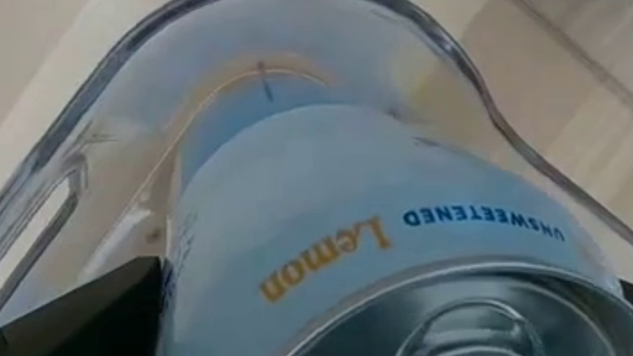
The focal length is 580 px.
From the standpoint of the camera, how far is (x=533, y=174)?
19.4 centimetres

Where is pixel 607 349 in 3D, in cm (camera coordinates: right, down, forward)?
(3.8, 2.3, 7.6)

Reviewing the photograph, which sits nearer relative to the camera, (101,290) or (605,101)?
(101,290)

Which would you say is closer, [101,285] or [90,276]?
[101,285]

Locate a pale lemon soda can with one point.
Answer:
(397, 322)

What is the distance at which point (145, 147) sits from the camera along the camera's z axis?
178 millimetres

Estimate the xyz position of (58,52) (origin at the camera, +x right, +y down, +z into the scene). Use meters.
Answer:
(-0.077, -0.037, 0.171)

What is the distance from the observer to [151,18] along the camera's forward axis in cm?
17.2

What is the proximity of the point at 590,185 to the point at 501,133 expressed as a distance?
38mm

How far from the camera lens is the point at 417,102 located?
0.600ft

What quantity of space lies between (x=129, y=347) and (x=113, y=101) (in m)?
0.11

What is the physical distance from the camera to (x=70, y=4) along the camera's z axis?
169 millimetres

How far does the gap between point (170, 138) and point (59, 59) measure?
0.130ft

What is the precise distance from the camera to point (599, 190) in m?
0.20

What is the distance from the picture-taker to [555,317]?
0.07 meters

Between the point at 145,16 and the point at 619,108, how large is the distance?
0.509 ft

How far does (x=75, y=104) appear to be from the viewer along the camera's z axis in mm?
175
